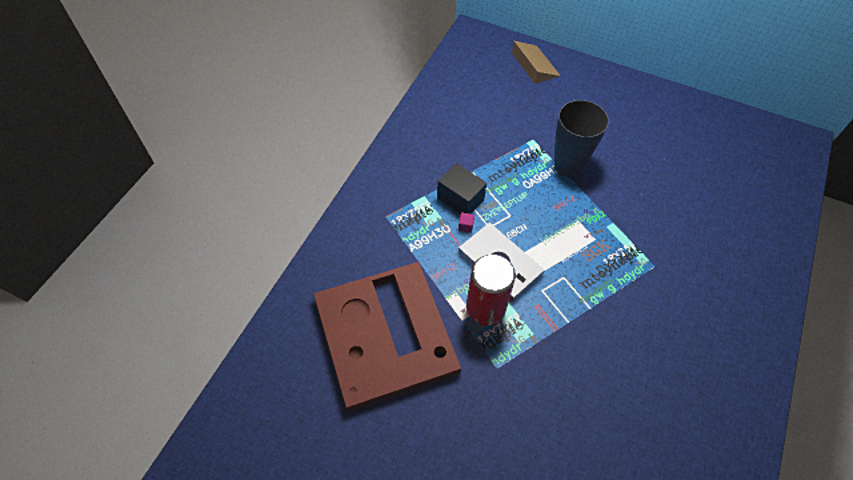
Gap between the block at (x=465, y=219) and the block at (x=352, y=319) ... 103 millimetres
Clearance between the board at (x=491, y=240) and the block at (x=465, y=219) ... 12 millimetres
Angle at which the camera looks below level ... 58°
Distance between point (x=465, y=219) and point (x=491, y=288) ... 211 millimetres
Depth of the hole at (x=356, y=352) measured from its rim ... 13 millimetres
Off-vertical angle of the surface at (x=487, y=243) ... 90°
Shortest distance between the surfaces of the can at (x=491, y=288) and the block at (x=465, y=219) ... 113 millimetres
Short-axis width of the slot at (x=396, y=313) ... 38 millimetres
